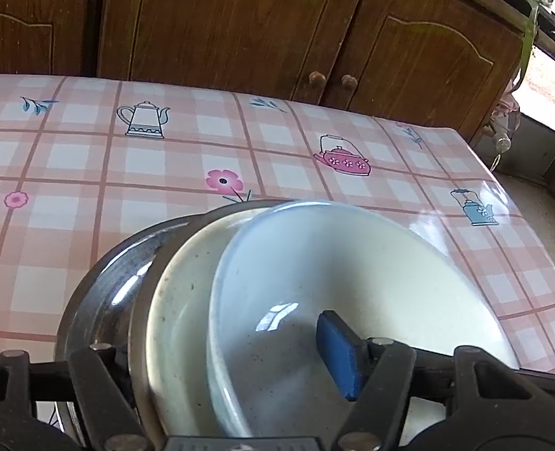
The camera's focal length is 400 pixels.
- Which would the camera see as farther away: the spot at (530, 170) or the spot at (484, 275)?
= spot at (530, 170)
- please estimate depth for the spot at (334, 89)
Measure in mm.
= 623
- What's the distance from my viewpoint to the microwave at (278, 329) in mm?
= No microwave in this image
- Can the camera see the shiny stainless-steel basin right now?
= Yes
